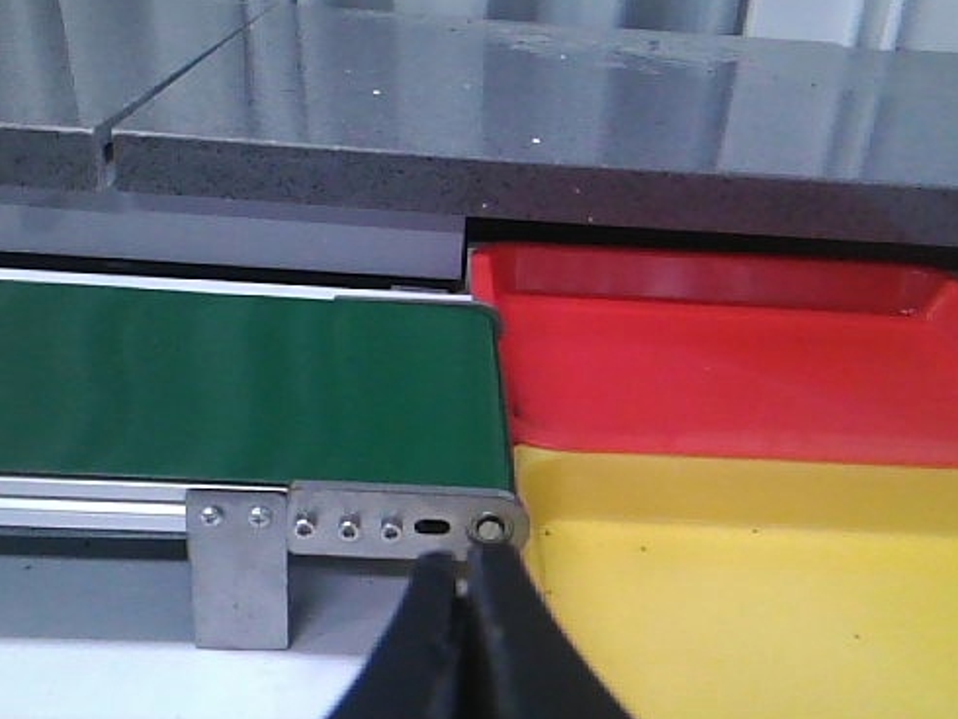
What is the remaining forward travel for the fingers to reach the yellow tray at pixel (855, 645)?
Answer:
Still 208 mm.
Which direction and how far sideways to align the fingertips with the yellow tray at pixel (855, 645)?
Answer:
144 mm right, roughly.
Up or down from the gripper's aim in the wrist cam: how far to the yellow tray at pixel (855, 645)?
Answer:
About 158 mm down.
